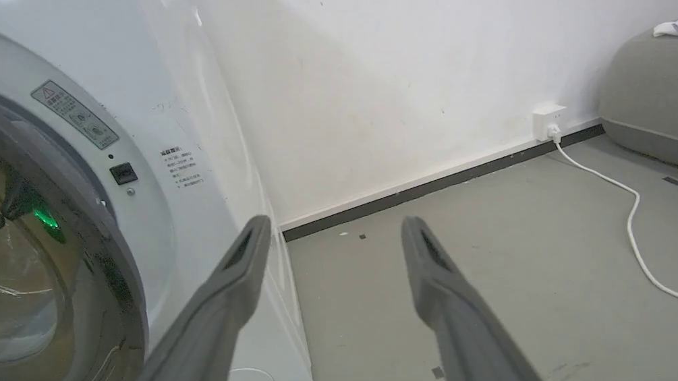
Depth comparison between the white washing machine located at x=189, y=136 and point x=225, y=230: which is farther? That's point x=225, y=230.
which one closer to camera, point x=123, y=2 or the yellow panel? I can't find the yellow panel in this picture.
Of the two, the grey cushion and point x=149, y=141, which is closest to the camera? That would be point x=149, y=141.
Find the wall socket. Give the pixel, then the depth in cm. x=548, y=121, 105.0 centimeters
